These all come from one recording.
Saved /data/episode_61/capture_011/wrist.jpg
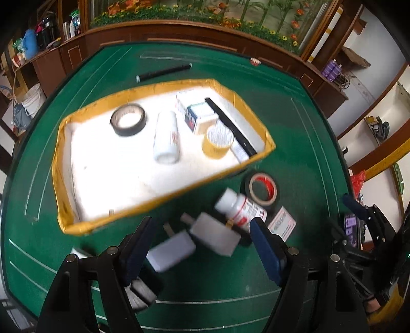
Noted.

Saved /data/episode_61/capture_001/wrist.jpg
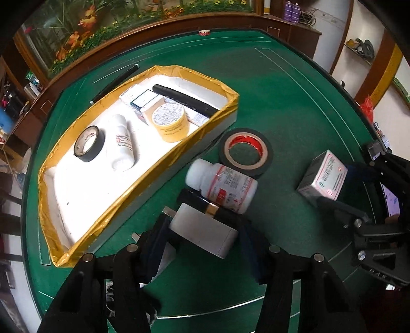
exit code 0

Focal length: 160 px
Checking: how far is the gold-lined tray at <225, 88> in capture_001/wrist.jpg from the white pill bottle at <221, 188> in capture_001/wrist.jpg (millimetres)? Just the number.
116
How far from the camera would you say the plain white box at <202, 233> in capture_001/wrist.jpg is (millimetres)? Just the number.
107
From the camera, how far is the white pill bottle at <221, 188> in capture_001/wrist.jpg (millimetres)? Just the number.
131
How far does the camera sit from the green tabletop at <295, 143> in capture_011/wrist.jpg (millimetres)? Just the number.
295
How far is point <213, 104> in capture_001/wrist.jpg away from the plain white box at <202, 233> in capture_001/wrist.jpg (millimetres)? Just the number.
161
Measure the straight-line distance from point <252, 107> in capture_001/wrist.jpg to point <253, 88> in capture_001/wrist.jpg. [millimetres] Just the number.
52
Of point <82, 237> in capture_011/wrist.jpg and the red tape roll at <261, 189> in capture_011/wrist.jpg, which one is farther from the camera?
red tape roll at <261, 189> in capture_011/wrist.jpg
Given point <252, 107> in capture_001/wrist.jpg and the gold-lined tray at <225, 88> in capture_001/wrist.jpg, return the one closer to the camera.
gold-lined tray at <225, 88> in capture_001/wrist.jpg
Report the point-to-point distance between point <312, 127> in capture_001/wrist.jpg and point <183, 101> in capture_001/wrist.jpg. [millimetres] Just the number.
195
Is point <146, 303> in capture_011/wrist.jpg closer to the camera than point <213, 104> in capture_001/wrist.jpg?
Yep
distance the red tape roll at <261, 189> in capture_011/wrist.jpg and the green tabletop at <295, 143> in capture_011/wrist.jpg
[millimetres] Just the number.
160
